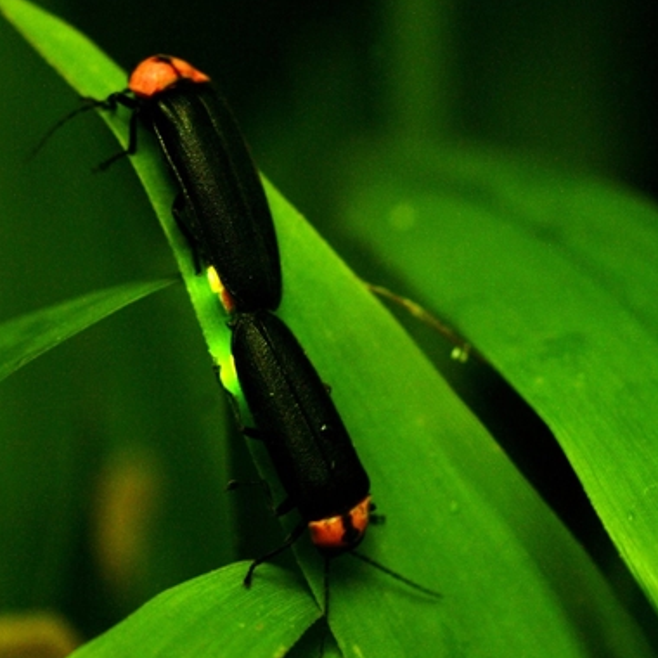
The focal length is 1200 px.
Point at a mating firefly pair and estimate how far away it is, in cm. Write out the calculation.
Location: (250, 305)
Endpoints: (156, 56), (328, 606)
Size in the image = √((328 − 156)² + (606 − 56)²) = 576 px
Physical size ≈ 2.0 cm
Distance from the camera = focal length × physical size / size in the image = 1200 × 2.0 / 576 = 4.2 cm
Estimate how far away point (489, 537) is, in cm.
3.8
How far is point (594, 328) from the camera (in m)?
0.043
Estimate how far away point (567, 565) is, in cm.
4.0
